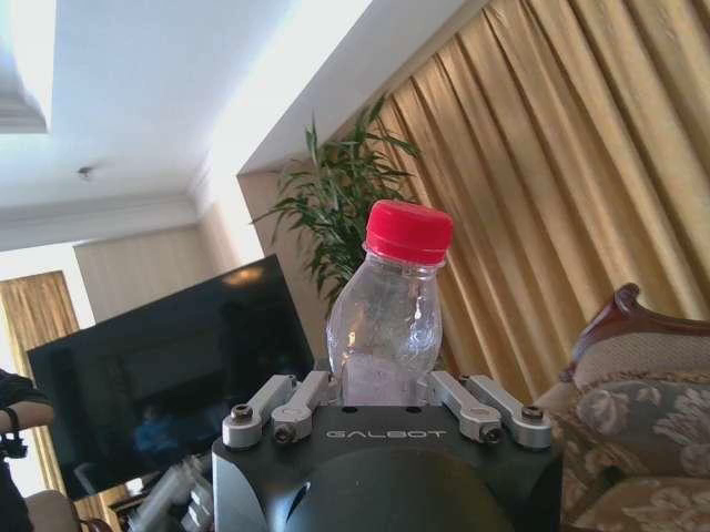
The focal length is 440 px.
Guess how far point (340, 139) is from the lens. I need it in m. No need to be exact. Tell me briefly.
2.9m or so.
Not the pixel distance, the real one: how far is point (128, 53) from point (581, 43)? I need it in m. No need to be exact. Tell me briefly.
Around 2.0m.
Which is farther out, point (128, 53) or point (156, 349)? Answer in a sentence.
Point (156, 349) sits farther back.
